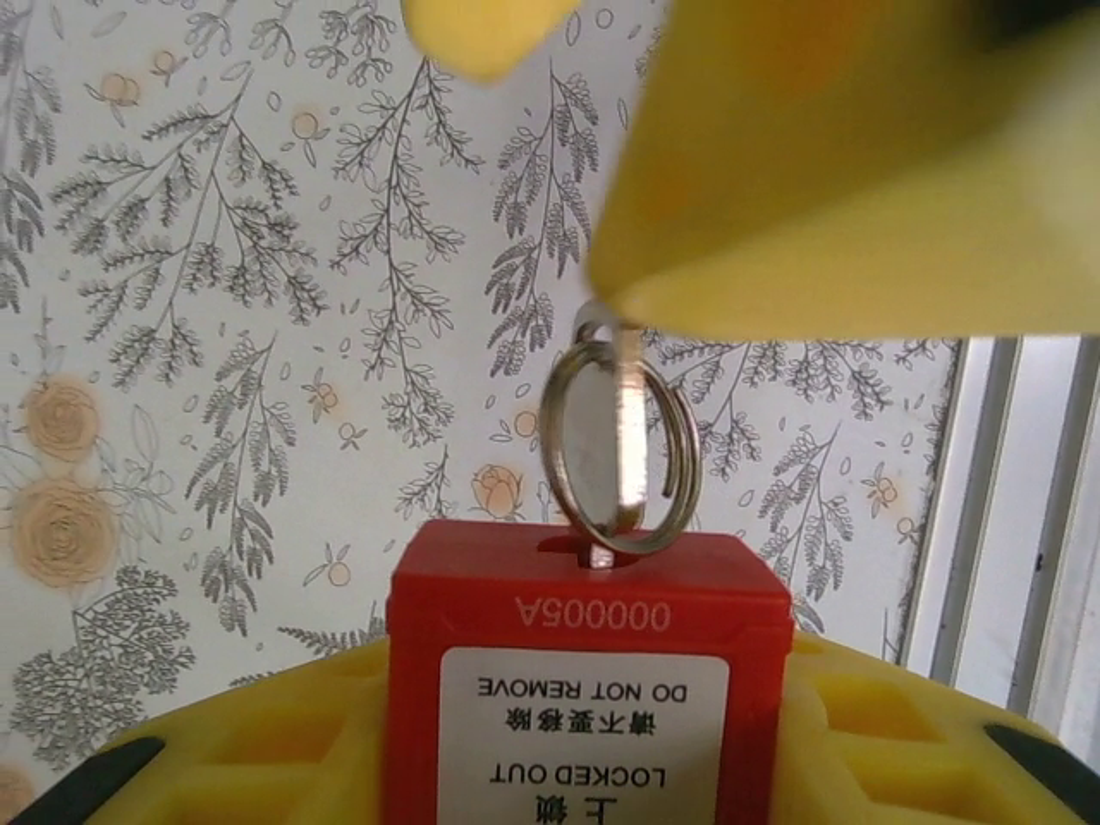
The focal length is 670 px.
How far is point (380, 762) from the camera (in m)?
0.066
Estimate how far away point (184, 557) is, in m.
0.243
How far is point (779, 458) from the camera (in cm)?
23.7
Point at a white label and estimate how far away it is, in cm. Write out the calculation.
Location: (556, 738)
Endpoints: (441, 735), (721, 742)
Apparent size = √((721 − 441)² + (742 − 735)²) = 280 px
Actual size ≈ 2.6 cm
Depth = focal length × actual size ÷ apparent size = 670 × 2.6 ÷ 280 = 6.2 cm
